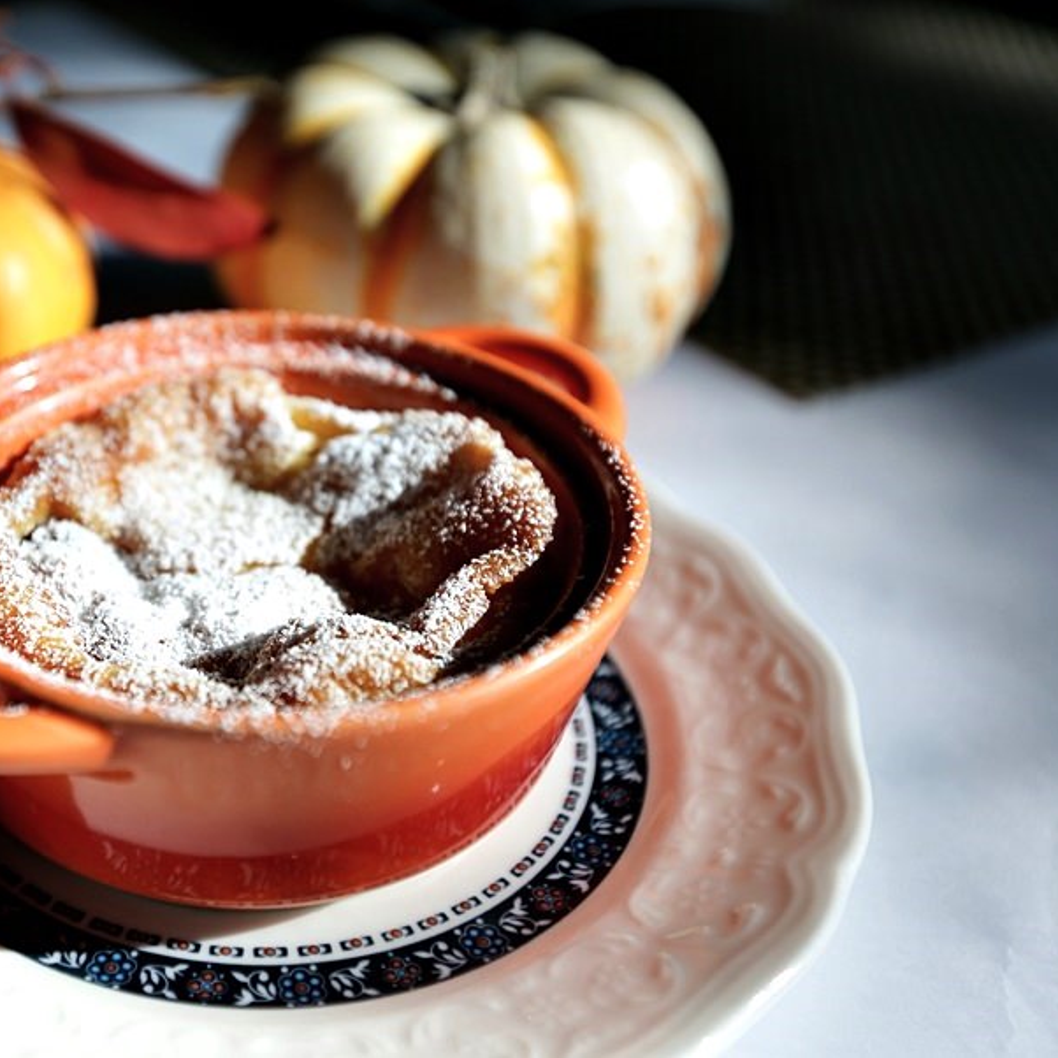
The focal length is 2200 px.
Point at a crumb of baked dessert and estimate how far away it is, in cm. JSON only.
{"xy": [252, 543], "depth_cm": 31.6}
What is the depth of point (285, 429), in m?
0.331
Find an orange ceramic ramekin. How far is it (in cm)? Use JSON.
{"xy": [231, 761], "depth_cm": 26.9}
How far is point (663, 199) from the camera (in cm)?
40.3
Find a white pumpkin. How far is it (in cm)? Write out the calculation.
Position in the image: (482, 192)
Opposite edges: (225, 164), (728, 220)
Apparent span = sqrt((728 - 225)^2 + (220 - 164)^2) = 506 px
Real span ≈ 9.3 cm
Distance = focal length * real span / apparent span = 2200 * 9.3 / 506 = 40.4 cm
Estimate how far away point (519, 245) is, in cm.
39.4
